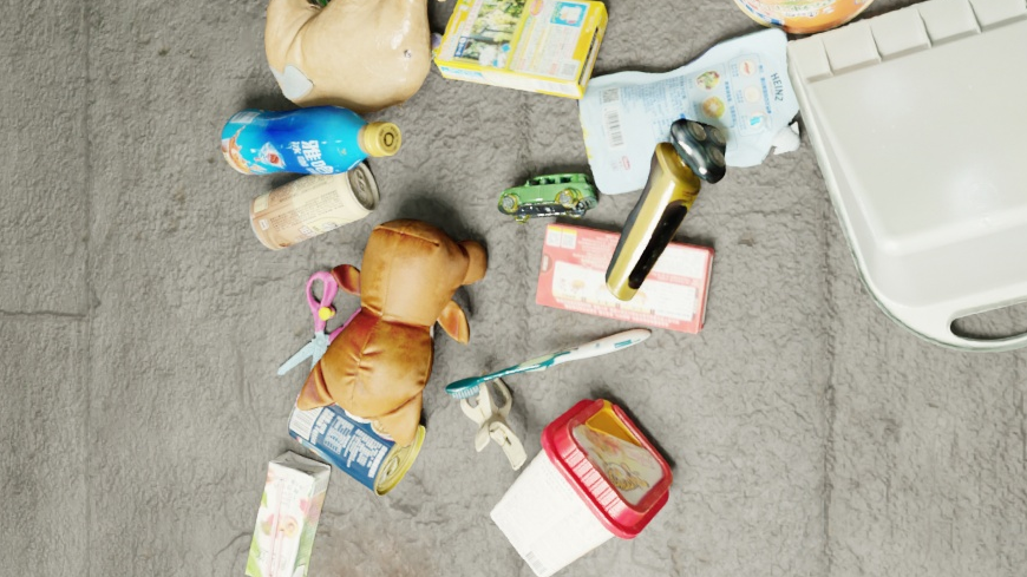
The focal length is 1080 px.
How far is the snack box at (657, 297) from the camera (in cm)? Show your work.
Edge pixels: (540, 264), (708, 292)
Physical size ≈ 15.3 cm
Apparent size = sqrt((708 - 540)^2 + (292 - 264)^2) = 170 px
Distance from the camera = focal length * physical size / apparent size = 1080 * 15.3 / 170 = 97.2 cm
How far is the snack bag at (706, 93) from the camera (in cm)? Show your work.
Edge pixels: (582, 138), (794, 91)
Physical size ≈ 18.9 cm
Apparent size = sqrt((794 - 582)^2 + (138 - 91)^2) = 217 px
Distance from the camera = focal length * physical size / apparent size = 1080 * 18.9 / 217 = 94.1 cm
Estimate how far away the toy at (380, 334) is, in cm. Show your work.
Edge pixels: (429, 224), (360, 418)
Physical size ≈ 19.0 cm
Apparent size = sqrt((429 - 360)^2 + (418 - 224)^2) = 206 px
Distance from the camera = focal length * physical size / apparent size = 1080 * 19.0 / 206 = 99.6 cm
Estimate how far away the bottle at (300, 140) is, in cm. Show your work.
Edge pixels: (220, 140), (402, 140)
Physical size ≈ 17.0 cm
Apparent size = 402 - 220 = 182 px
Distance from the camera = focal length * physical size / apparent size = 1080 * 17.0 / 182 = 100.9 cm
